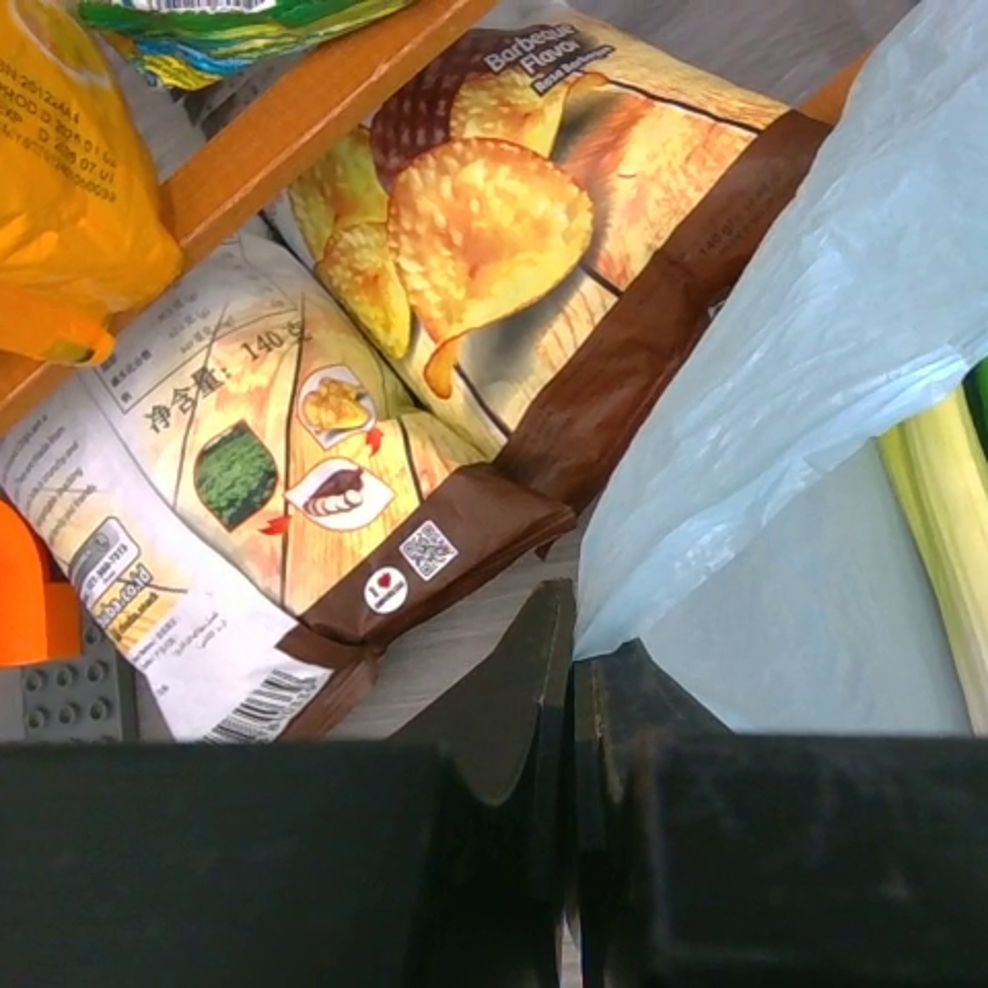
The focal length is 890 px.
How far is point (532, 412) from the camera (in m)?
0.310
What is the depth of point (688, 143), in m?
0.276
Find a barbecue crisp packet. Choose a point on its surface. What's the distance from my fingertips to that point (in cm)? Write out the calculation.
Where the fingertips would meet: pixel (567, 606), depth: about 14.9 cm
Barbecue crisp packet: pixel (268, 513), depth: about 28.9 cm
Ahead = object depth - fingertip depth = 28.9 - 14.9 = 14.0 cm
Right of the fingertips: about -10.0 cm
Down from the fingertips: about -1.3 cm
Total distance = sqrt(ahead^2 + right^2 + down^2) = sqrt(14.0^2 + (-10.0)^2 + (-1.3)^2) = 17.3 cm
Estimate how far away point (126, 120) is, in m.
0.215
